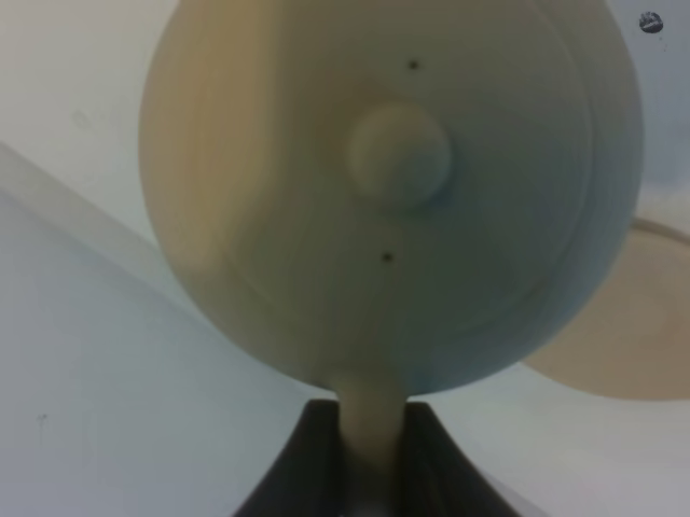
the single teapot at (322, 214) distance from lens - 118 millimeters
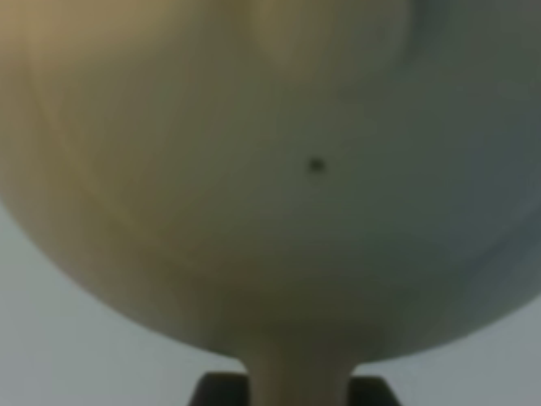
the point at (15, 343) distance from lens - 457 millimeters
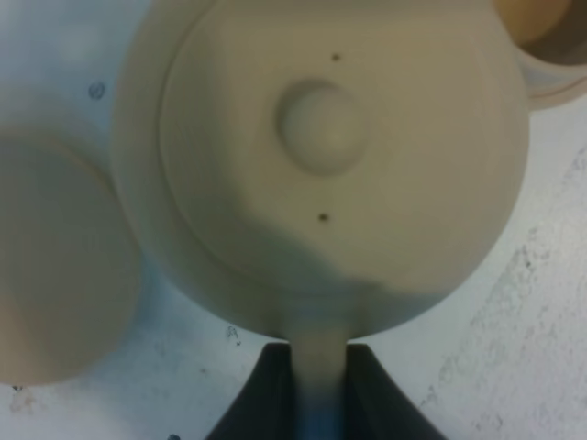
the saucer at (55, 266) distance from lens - 234 millimeters
